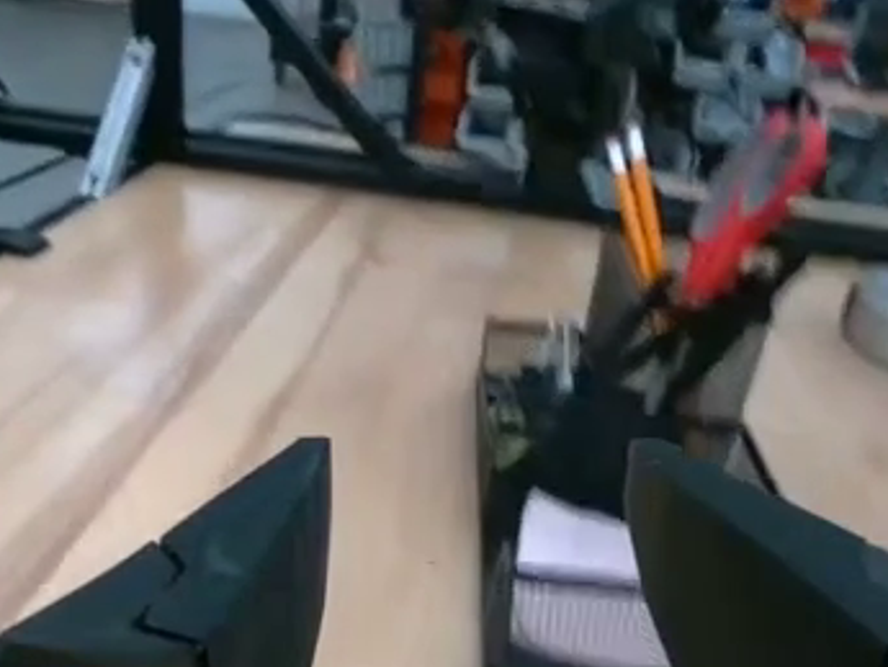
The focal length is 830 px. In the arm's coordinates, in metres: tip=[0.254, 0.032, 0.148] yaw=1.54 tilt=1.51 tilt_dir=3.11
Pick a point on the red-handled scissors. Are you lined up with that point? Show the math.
Red-handled scissors: pixel (773, 168)
Spot straight below the gripper: below the image
Error right in the image ≈ 0.149 m
Error up in the image ≈ 0.258 m
Image right, in the arm's axes = (cos(yaw), sin(yaw)) = (cos(1.54), sin(1.54)) = (0.031, 1.000)
Image up, in the arm's axes = (-sin(yaw), cos(yaw)) = (-1.000, 0.031)
Move = error right × image right + error up × image up = 0.149 × (0.031, 1.000) + 0.258 × (-1.000, 0.031) = (-0.253, 0.157) m
New position = tip + move = (0.254, 0.032) + (-0.253, 0.157) = (0.001, 0.189) m
Length of the move = √((-0.253)² + 0.157²) = 0.298 m
Lined up (within 0.02 m)? 0.298 ≥ 0.02, so no
